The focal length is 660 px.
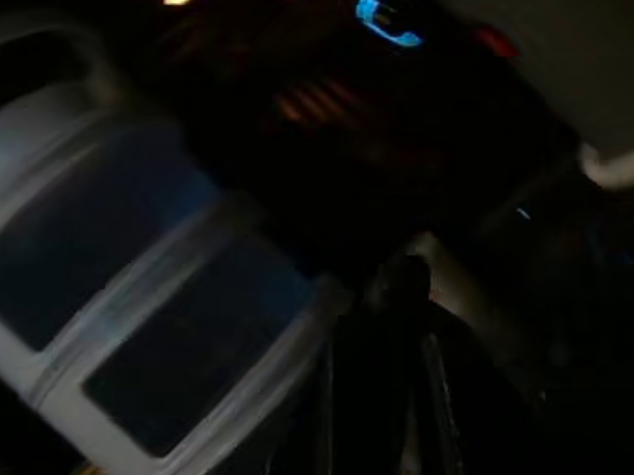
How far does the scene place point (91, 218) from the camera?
1.509 feet

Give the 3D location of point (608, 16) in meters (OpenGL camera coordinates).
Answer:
(0.168, 0.128, -0.365)

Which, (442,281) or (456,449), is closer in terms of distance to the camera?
(456,449)

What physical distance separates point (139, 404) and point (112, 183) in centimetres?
15.7

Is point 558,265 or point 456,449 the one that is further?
point 558,265

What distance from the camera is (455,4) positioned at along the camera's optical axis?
1.370 feet

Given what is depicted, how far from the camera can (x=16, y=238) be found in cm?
44.3

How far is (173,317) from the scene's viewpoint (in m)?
0.459

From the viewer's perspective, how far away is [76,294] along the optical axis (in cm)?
45.4

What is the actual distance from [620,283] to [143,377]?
326 mm

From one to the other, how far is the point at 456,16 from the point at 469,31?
0.043 ft

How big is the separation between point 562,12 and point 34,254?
37.4 cm

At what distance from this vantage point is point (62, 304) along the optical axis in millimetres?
454

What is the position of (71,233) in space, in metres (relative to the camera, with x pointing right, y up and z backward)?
(-0.170, 0.004, -0.455)

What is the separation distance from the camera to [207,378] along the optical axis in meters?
0.461

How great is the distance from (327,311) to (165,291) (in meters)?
0.120

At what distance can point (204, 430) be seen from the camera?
452mm

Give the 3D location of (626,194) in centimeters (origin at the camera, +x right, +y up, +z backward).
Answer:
(24.4, 3.4, -50.2)

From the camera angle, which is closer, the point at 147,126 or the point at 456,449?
the point at 456,449

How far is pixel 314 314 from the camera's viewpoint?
1.580 feet

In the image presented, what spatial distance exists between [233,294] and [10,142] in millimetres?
200
